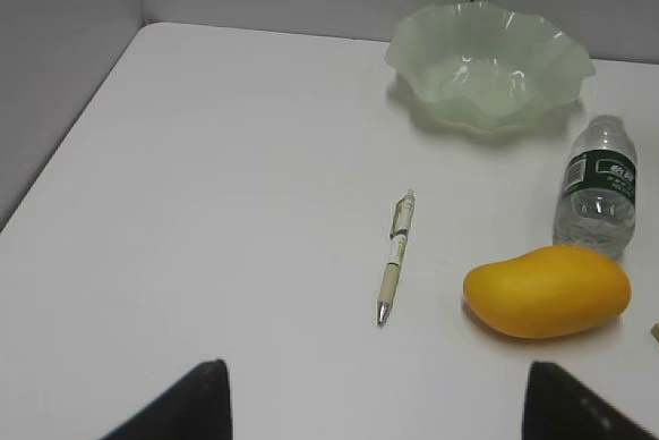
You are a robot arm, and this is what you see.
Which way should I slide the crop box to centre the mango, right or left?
Right.
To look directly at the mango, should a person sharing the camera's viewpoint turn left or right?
Right.
